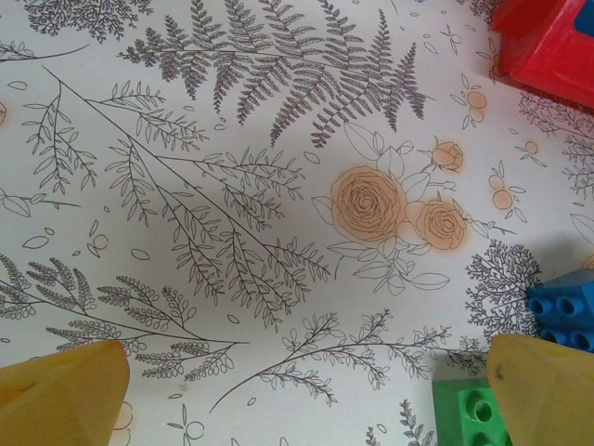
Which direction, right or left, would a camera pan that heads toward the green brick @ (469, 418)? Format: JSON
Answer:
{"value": "right"}
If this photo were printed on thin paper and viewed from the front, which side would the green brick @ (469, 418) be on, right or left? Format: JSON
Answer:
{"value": "right"}
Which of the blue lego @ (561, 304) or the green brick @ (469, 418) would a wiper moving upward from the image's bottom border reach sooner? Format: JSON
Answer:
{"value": "the green brick"}
